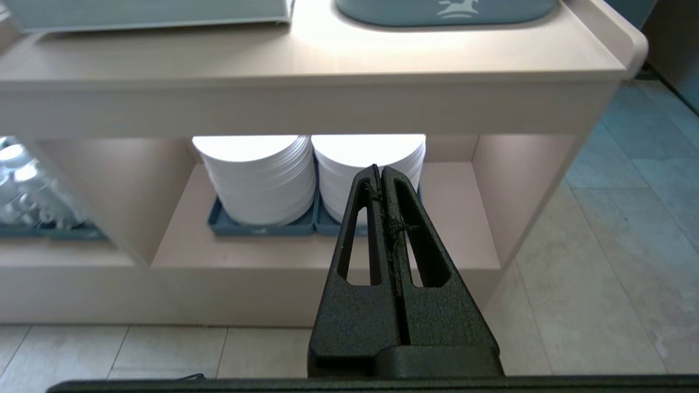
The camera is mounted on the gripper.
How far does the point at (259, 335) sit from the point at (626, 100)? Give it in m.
1.993
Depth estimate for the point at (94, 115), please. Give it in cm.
49.2
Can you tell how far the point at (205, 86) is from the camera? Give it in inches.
17.6
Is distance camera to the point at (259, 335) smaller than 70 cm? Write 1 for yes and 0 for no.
0
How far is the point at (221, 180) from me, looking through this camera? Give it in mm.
773
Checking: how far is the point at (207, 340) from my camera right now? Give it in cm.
112.2
